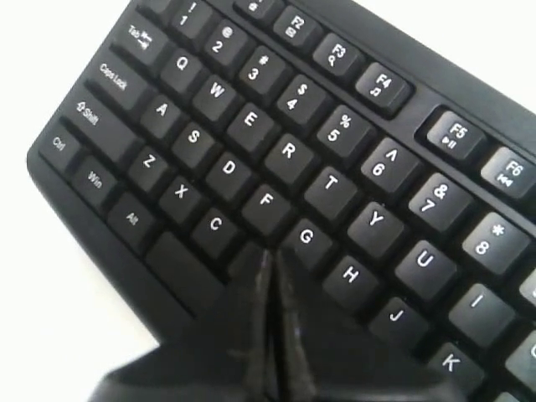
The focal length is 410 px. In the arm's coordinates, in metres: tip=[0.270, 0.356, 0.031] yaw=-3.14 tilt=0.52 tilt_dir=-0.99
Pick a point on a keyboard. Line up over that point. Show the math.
Keyboard: pixel (289, 152)
Spot straight below the gripper: (291, 286)
Error right in the picture ≈ -0.002 m
Error up in the picture ≈ 0.047 m
Picture right, in the arm's axes = (cos(yaw), sin(yaw)) = (cos(-3.14), sin(-3.14)) = (-1.000, -0.002)
Picture up, in the arm's axes = (-sin(yaw), cos(yaw)) = (0.002, -1.000)
Move = error right × picture right + error up × picture up = -0.002 × (-1.000, -0.002) + 0.047 × (0.002, -1.000) = (0.002, -0.047) m
Goal = tip + move = (0.270, 0.356) + (0.002, -0.047) = (0.272, 0.309) m
Distance to move = √(0.002² + (-0.047)²) = 0.047 m
Lined up before the move (within 0.02 m)? 0.047 ≥ 0.02, so no
